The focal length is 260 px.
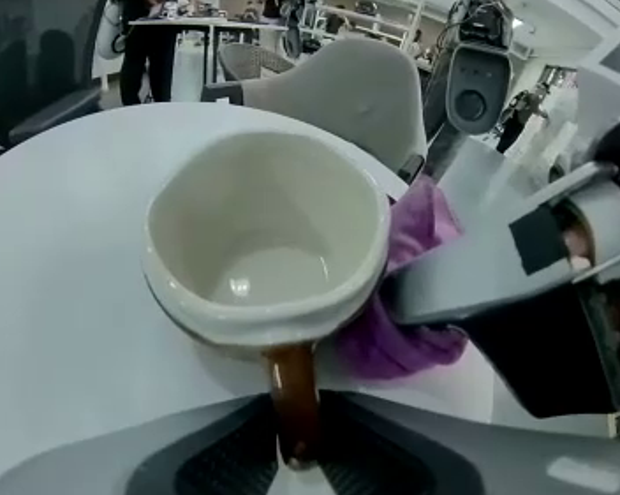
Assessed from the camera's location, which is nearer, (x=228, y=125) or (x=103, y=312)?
(x=103, y=312)

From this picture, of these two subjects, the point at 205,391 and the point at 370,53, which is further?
the point at 370,53

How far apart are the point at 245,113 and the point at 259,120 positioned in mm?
27

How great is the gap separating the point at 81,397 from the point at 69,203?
0.534 ft

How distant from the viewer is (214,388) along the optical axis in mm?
124

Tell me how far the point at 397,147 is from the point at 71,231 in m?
0.699

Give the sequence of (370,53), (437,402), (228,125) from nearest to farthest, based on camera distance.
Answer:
(437,402) → (228,125) → (370,53)

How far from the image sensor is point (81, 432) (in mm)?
86

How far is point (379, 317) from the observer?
4.76 inches

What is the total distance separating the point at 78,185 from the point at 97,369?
0.566 ft

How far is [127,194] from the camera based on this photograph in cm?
19.6

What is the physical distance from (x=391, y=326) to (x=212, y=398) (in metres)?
0.098

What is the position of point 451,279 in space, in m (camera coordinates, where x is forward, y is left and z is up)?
(0.102, -0.058, -0.012)

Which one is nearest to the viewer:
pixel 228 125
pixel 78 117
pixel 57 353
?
pixel 57 353

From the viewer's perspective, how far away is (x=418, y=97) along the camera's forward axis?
0.621 metres

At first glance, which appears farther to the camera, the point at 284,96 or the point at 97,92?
the point at 284,96

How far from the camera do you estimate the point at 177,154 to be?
0.245m

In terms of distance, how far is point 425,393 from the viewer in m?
0.155

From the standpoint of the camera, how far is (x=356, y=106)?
0.672 meters

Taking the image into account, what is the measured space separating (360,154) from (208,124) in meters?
0.187

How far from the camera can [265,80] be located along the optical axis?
2.137 feet

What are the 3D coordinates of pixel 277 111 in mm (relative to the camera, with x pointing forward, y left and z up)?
(690, 85, 373)

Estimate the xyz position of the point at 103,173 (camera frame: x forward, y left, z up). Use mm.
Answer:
(205, 191, 72)
